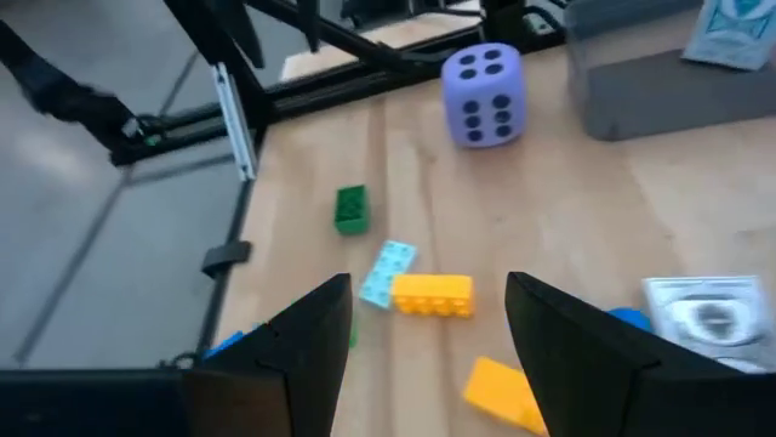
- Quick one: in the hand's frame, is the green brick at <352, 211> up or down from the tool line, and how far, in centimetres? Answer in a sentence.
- In the tool frame, the vertical correction needed to align with the green brick at <352, 211> is 7.9 centimetres down.
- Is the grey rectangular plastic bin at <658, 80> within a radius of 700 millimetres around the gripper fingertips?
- Yes
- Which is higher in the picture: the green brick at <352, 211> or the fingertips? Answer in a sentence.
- The green brick at <352, 211> is higher in the picture.
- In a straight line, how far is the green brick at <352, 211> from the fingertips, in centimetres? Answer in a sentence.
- Measured from the fingertips, the green brick at <352, 211> is 30.4 centimetres away.
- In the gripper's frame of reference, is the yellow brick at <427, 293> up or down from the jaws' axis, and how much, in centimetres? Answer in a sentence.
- The up/down offset of the yellow brick at <427, 293> from the tool axis, in the end effector's frame, is 10.9 centimetres down.
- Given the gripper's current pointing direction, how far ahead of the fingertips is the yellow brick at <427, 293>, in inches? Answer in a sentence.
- The gripper's remaining advance to be level with the yellow brick at <427, 293> is 7.0 inches.
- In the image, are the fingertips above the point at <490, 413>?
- Yes.
